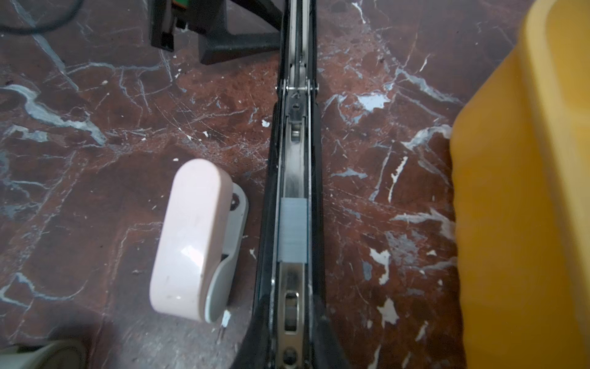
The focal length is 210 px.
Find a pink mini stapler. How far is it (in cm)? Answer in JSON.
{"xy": [194, 243], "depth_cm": 8.6}
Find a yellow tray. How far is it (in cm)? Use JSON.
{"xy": [526, 191], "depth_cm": 6.9}
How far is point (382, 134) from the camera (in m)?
0.139
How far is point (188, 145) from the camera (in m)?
0.144
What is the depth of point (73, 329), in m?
0.109
